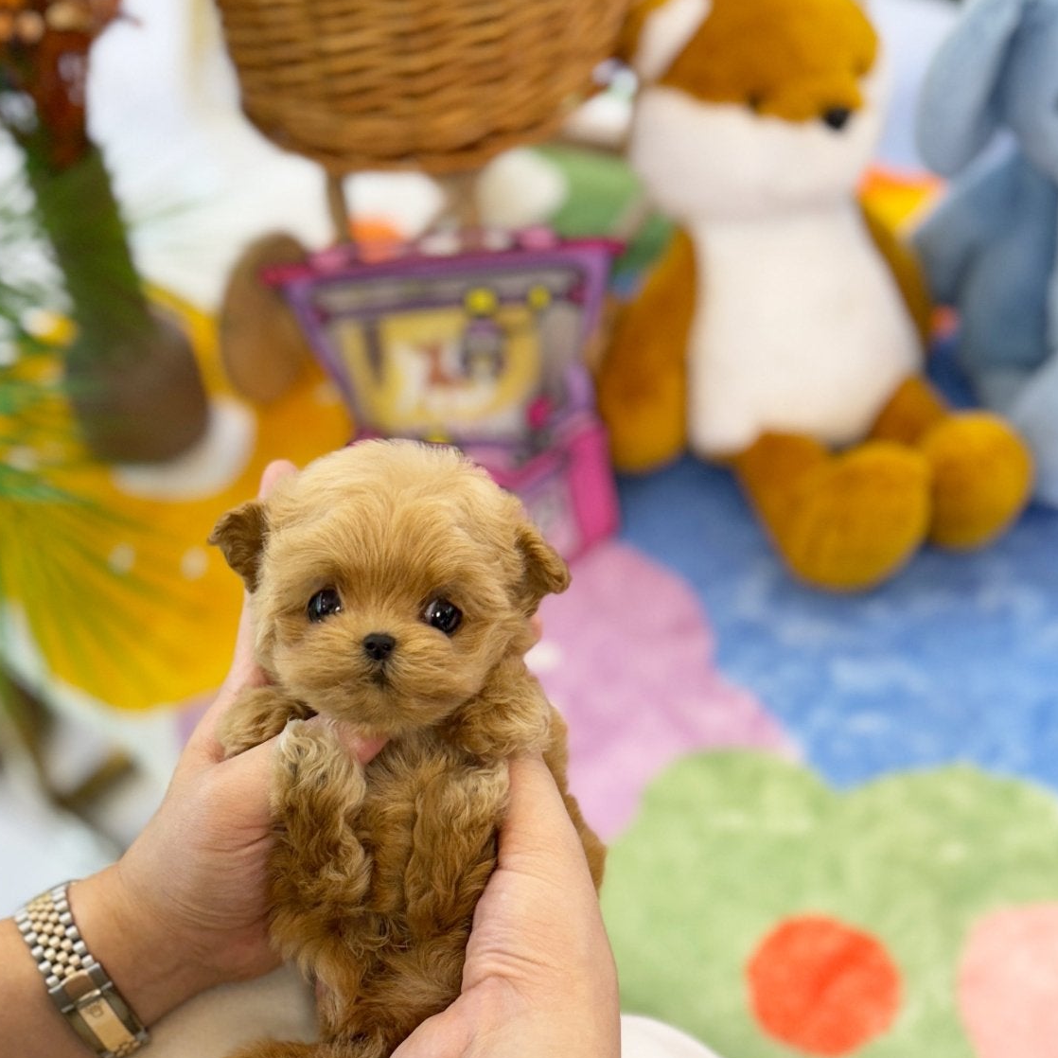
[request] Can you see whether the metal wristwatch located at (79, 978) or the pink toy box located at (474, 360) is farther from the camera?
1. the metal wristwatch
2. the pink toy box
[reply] 2. the pink toy box
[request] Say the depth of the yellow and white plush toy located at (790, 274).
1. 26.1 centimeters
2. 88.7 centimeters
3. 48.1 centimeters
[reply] 2. 88.7 centimeters
